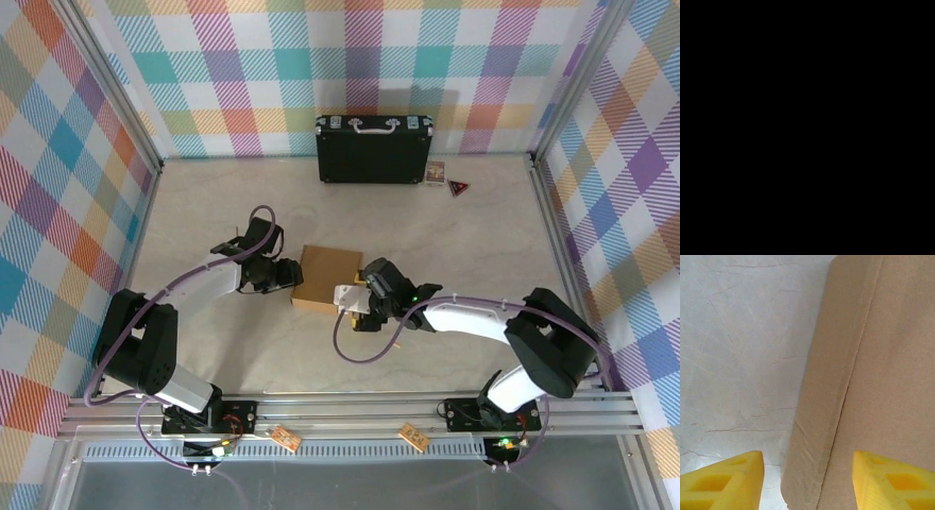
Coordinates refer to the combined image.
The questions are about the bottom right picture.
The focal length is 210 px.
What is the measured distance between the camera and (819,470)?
0.308 feet

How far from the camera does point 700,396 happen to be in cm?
12.2

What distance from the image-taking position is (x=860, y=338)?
0.090 meters

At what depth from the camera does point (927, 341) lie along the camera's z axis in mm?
108

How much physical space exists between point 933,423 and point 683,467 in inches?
6.00

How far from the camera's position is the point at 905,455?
0.390 feet

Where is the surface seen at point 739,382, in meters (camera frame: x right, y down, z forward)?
(-0.042, 0.000, 0.129)

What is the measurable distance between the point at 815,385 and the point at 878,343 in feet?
0.124

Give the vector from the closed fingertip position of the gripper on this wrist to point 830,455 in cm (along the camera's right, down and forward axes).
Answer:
(1.0, -0.3, 0.1)

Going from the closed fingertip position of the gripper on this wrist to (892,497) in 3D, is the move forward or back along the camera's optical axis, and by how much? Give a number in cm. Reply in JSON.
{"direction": "back", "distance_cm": 3.6}

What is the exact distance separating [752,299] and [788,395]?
0.064 meters

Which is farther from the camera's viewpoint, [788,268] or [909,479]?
[788,268]

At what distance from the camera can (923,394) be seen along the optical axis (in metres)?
0.114

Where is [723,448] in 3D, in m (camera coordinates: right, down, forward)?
(-0.054, 0.042, 0.132)

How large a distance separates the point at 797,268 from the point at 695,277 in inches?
2.32

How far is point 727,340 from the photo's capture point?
122 mm

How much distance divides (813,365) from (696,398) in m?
0.071

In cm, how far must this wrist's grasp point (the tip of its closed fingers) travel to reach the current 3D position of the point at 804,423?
2.6

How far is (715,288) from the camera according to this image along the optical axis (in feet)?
0.380

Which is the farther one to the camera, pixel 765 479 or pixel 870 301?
pixel 765 479

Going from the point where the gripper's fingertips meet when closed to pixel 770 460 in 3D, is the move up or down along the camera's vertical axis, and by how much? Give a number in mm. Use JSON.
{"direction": "down", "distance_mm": 19}

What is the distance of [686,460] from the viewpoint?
0.125 meters

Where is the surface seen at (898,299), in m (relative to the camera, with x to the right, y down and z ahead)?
(0.042, -0.038, 0.095)

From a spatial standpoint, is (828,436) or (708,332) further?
(708,332)

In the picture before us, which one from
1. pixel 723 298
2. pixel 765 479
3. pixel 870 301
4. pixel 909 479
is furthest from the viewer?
pixel 765 479

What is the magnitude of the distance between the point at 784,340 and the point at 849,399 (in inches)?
2.53

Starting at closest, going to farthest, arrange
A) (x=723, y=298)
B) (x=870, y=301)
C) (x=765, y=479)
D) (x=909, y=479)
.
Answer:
(x=909, y=479) → (x=870, y=301) → (x=723, y=298) → (x=765, y=479)
